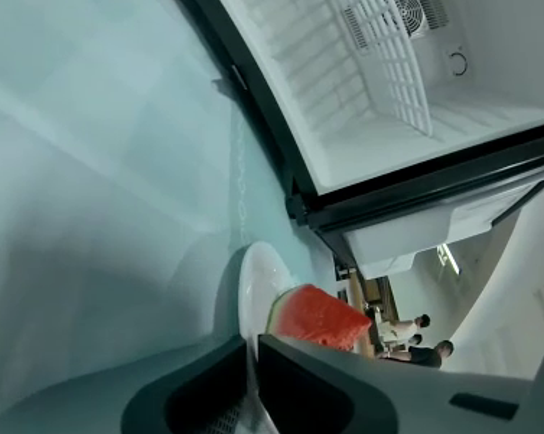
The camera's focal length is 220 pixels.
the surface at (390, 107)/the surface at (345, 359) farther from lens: The surface at (390, 107).
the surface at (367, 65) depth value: 0.36 meters.
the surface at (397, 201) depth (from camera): 0.26 meters.
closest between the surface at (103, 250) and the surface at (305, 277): The surface at (103, 250).
